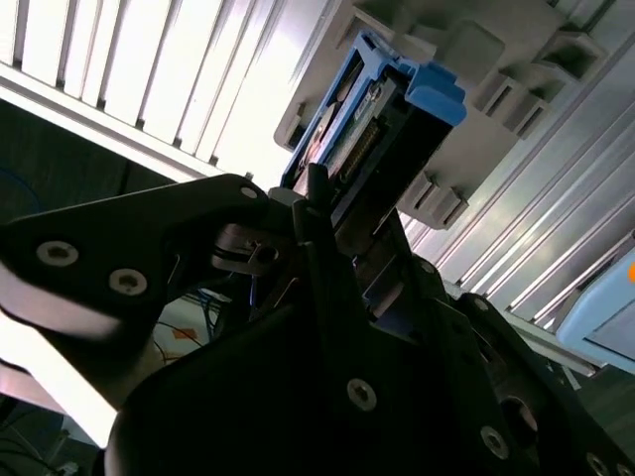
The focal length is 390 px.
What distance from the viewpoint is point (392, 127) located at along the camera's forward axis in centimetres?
12.8

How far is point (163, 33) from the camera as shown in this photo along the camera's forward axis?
1.143 ft

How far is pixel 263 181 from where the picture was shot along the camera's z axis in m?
0.419

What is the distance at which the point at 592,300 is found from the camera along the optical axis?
426mm

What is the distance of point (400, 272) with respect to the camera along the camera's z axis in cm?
12.5

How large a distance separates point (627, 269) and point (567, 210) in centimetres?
8.4

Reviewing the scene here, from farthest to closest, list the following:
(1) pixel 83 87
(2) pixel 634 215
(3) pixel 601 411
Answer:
(3) pixel 601 411, (2) pixel 634 215, (1) pixel 83 87

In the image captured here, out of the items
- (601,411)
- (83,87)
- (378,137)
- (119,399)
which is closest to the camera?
(119,399)

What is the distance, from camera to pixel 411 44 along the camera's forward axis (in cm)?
33.6

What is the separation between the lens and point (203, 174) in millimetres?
419

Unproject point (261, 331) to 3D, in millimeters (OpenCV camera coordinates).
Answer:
(-11, 19, 79)

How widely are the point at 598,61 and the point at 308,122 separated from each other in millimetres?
242

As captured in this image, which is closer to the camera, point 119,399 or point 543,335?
point 119,399

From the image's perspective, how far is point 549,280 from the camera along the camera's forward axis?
46.2 centimetres

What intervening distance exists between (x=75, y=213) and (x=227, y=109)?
12.88 inches

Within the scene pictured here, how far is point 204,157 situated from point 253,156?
51mm

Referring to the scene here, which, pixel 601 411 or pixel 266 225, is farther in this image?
pixel 601 411

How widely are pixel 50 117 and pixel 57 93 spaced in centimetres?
2.7

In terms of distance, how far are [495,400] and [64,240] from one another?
0.293 feet

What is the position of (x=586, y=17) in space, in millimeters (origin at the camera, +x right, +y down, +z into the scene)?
(226, -183, 325)

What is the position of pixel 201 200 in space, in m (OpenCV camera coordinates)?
(-0.029, -0.009, 0.099)

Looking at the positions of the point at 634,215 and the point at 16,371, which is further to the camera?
the point at 634,215

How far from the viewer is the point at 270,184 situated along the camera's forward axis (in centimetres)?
42.0
